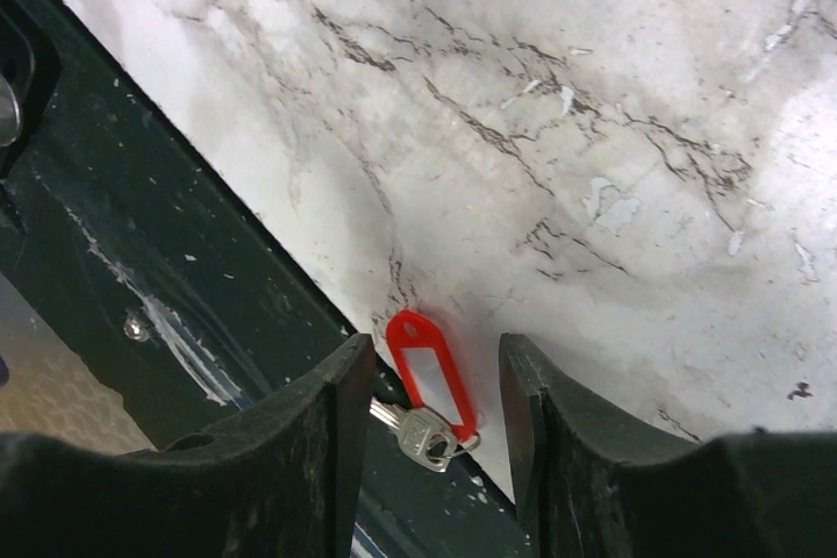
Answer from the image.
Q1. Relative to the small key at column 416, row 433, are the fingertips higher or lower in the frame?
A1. In the frame, the fingertips appear higher than the small key at column 416, row 433.

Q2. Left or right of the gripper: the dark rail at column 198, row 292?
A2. left

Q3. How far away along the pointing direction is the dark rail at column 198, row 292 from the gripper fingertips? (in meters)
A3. Roughly 0.040 m ahead of the tips.

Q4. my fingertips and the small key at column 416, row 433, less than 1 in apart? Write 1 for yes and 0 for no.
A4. 0

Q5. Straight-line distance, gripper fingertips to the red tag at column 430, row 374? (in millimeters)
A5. Roughly 18 mm.

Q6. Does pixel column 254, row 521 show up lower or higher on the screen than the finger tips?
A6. Pixel column 254, row 521 is lower in the 2D image.

